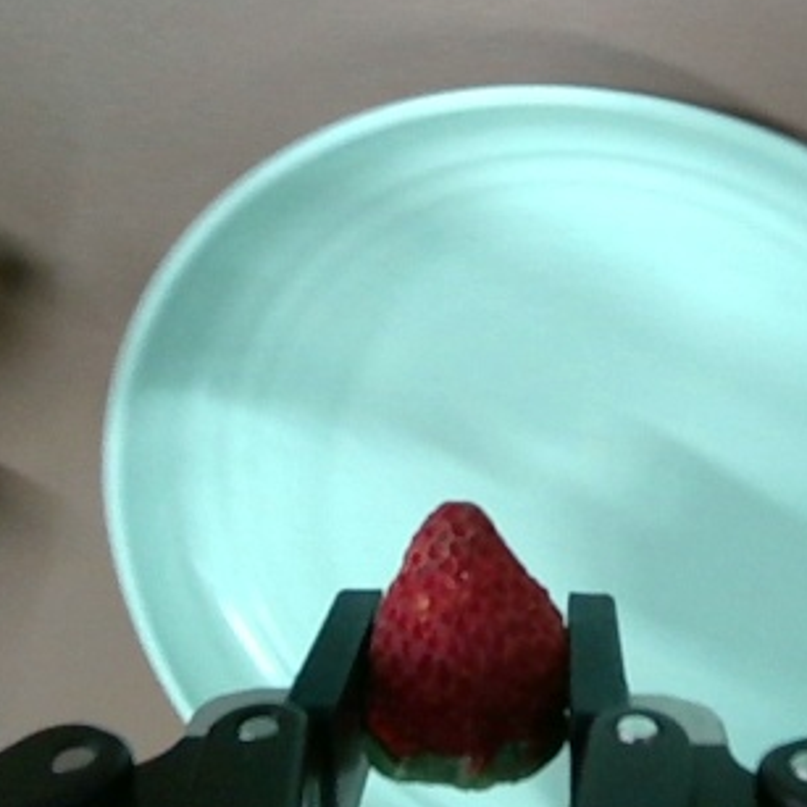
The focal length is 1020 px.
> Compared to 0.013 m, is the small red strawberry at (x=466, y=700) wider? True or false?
True.
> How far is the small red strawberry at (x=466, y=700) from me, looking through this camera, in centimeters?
12.8 cm.
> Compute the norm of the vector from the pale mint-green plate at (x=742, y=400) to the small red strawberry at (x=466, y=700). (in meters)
0.083 m.
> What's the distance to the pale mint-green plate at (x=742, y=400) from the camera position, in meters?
0.189 m.
